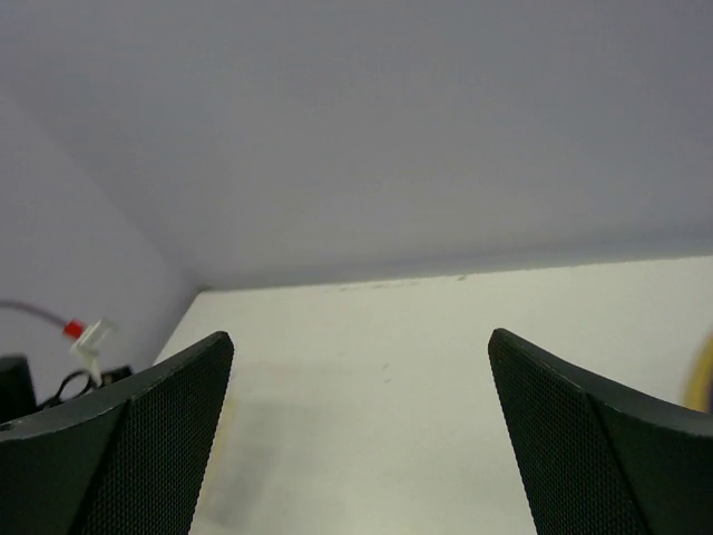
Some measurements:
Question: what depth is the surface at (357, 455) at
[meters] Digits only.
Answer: 0.597

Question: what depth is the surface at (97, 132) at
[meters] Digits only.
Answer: 0.794

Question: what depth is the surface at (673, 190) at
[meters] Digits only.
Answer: 0.569

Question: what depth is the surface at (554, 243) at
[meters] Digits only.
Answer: 0.686

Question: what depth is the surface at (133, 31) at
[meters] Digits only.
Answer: 0.622

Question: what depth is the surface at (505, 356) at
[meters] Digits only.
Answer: 0.131

